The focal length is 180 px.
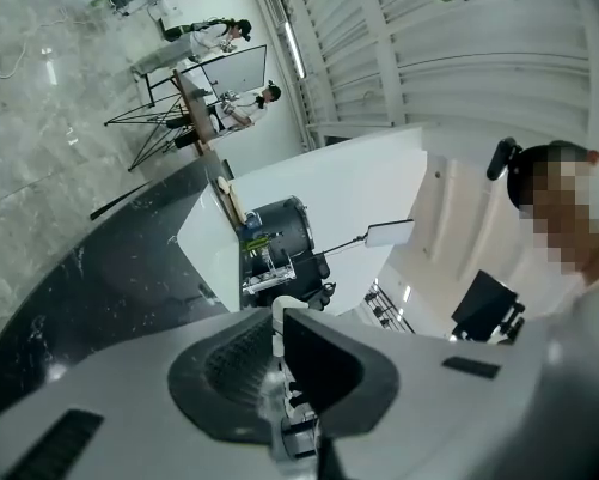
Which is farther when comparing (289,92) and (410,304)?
(410,304)

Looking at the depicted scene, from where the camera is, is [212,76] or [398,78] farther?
[212,76]

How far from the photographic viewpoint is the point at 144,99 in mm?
1410

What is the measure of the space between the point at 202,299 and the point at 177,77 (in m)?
1.51

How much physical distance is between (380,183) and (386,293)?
6.00 metres

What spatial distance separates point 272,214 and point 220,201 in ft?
3.56

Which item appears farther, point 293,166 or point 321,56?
point 321,56

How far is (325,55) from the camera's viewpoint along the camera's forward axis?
2350 millimetres

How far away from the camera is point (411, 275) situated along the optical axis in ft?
22.78

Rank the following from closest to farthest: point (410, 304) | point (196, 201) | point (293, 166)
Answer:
point (196, 201)
point (293, 166)
point (410, 304)

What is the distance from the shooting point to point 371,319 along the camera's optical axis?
21.047 feet

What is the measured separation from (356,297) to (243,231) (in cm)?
410.8

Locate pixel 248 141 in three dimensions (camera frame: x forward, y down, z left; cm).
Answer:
(415.5, -256.8, 132.2)

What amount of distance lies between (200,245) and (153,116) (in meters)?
2.57

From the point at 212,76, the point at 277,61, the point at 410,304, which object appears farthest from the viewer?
the point at 410,304

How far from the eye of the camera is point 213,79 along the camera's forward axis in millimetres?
1923

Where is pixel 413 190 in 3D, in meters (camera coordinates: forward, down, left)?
(3.046, -0.869, -2.148)

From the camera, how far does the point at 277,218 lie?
1.75 meters

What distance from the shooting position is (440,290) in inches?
233.70

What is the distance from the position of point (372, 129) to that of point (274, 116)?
3.02 meters

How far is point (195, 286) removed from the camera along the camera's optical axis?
0.947 feet

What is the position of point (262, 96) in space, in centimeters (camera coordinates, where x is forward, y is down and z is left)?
(195.8, -194.6, 47.0)

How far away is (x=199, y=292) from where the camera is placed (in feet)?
0.96
